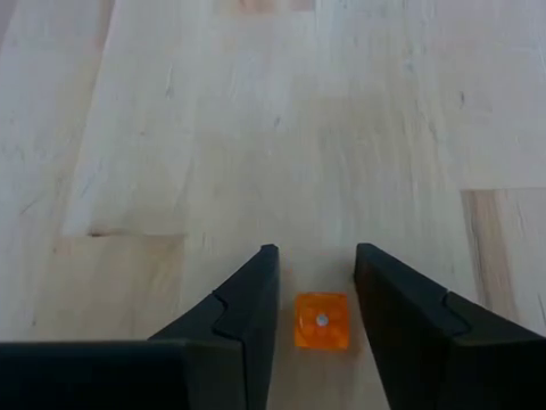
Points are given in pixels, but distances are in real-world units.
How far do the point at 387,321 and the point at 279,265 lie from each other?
0.107 ft

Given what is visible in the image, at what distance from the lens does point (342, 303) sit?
9.3cm

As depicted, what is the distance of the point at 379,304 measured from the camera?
0.276ft

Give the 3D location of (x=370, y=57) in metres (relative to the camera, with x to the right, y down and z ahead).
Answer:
(0.032, -0.049, 0.121)

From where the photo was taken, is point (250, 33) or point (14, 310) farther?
point (250, 33)

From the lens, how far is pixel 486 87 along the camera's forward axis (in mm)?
113

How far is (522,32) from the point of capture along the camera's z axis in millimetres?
117

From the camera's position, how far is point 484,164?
0.104 metres

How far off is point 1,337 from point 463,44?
0.164 metres

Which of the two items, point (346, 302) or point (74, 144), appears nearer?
point (346, 302)

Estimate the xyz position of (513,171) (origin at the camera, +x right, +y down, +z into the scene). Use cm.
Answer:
(6.9, -1.0, 10.3)

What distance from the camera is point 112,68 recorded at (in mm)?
133

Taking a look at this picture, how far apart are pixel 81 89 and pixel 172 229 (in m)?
0.064

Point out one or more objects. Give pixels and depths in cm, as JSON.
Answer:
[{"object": "tiny orange die", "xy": [320, 321], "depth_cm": 9.2}]

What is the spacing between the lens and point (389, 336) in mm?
79

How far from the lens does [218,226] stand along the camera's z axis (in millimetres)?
109

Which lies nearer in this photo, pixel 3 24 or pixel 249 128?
pixel 249 128

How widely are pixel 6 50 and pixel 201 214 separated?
10.4cm
